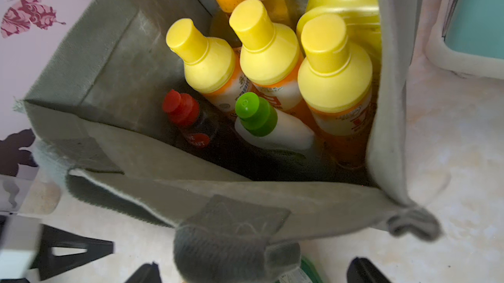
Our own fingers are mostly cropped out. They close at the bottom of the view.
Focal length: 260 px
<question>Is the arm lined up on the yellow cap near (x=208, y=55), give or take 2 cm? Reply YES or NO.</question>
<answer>NO</answer>
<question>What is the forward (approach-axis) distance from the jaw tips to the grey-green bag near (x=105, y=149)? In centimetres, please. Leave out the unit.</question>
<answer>7.9</answer>
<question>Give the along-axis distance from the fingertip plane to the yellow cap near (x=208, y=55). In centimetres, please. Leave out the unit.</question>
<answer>17.8</answer>
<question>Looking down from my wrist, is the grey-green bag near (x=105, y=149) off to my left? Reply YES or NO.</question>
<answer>YES</answer>
